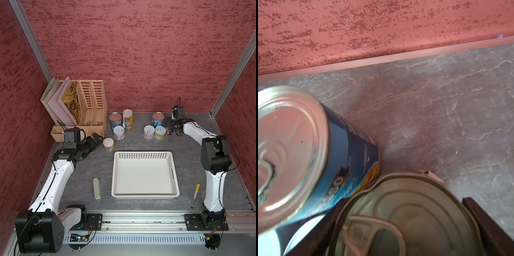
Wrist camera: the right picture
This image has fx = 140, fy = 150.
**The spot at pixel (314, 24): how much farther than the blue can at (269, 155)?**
Around 117 mm

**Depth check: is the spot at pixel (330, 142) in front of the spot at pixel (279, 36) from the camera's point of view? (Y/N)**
Y

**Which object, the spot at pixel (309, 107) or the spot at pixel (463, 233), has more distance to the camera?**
The spot at pixel (309, 107)

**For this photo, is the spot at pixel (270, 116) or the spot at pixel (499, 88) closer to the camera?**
The spot at pixel (270, 116)

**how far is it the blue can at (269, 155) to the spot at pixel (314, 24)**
Around 195 mm

